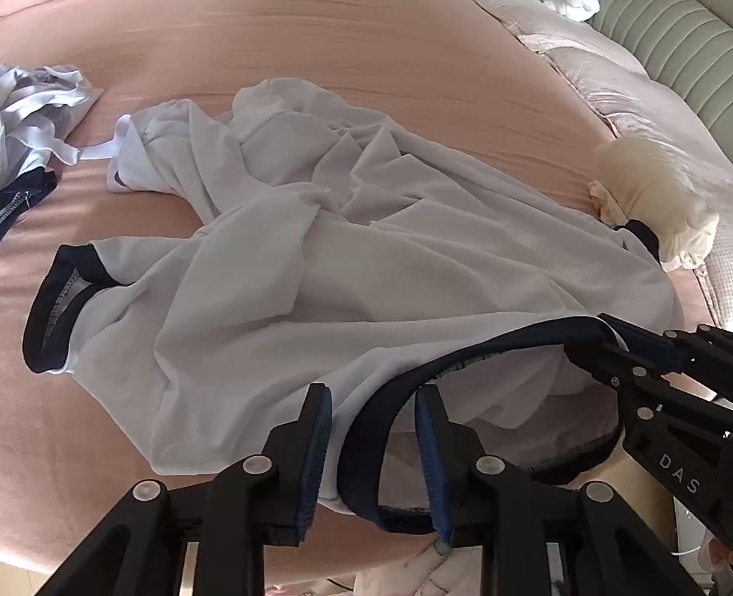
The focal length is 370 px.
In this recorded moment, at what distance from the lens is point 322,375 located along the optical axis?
5.69 inches

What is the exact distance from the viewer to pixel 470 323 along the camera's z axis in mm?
165

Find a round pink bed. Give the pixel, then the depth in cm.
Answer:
[317,37], 37.1 cm

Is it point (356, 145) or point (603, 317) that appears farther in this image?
point (356, 145)

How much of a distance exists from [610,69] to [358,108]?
65.6 cm

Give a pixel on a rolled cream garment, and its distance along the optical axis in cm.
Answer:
(654, 187), 23.7 cm

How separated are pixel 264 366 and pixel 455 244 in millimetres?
123

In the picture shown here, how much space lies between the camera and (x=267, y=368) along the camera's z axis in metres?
0.143

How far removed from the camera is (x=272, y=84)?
242 mm

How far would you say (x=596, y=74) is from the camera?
0.507 meters

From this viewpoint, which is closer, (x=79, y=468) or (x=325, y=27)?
(x=79, y=468)

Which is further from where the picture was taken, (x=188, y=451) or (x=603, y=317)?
(x=603, y=317)

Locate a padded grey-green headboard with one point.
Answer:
(708, 37)

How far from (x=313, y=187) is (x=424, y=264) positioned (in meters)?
0.068

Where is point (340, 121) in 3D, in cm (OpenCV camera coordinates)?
(-1.9, -12.9, 24.9)

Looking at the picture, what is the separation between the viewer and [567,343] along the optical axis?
14.9 cm

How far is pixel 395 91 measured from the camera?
33.6 centimetres

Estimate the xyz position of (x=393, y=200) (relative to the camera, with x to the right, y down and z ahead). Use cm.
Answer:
(1.7, -6.2, 22.9)

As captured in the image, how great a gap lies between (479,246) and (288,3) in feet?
1.626

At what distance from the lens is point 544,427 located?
169 mm
